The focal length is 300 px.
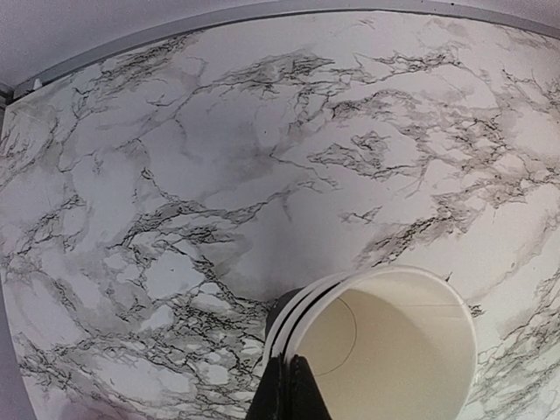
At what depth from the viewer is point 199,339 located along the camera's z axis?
238mm

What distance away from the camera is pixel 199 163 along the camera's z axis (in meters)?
0.249

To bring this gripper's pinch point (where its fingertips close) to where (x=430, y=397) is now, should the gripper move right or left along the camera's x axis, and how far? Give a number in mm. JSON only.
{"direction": "right", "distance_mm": 65}

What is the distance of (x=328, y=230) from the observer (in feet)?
0.789

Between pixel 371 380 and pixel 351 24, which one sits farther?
pixel 351 24

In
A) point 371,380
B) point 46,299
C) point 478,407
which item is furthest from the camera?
point 46,299

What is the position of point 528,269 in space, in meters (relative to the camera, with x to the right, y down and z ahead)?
(0.250, 0.054, 0.229)

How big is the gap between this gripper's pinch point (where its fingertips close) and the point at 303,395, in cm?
2.6

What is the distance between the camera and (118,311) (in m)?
0.242

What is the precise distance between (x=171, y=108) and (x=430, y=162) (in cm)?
24.4

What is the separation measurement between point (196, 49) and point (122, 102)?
0.305 ft

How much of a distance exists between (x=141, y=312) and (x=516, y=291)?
1.203ft

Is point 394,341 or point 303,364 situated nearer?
point 303,364

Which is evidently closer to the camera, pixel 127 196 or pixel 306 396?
pixel 306 396

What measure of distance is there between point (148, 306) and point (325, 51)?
0.955 ft

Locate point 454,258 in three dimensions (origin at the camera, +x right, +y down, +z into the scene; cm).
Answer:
(15.2, 3.8, 23.4)

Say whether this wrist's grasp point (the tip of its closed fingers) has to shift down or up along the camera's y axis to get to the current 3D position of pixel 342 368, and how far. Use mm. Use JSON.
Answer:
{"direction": "down", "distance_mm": 32}

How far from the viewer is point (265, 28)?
0.841ft

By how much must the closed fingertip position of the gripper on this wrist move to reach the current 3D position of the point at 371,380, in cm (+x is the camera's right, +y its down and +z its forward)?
(4.4, 3.2, 4.1)

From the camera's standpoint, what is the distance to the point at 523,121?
0.240 m

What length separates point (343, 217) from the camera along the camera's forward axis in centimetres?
24.1

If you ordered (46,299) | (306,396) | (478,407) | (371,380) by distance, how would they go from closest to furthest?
(306,396) < (371,380) < (478,407) < (46,299)

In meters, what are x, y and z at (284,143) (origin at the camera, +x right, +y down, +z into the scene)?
(-0.001, -0.062, 0.247)

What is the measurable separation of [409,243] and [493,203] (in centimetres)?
10.1

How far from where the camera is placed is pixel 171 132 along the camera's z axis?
9.91 inches

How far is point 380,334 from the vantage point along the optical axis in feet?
0.471

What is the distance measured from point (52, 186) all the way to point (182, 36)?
0.710ft
